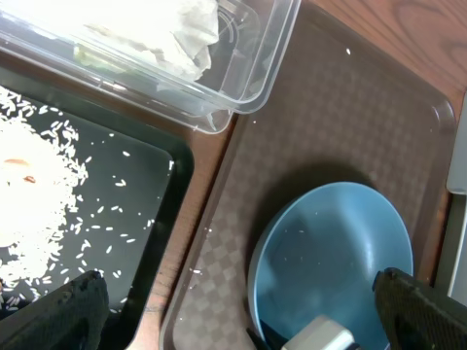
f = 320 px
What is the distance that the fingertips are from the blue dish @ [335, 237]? 286 mm
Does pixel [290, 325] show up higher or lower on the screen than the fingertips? lower
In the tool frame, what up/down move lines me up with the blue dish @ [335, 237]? down: 148 mm
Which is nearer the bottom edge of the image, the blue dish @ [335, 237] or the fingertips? the fingertips
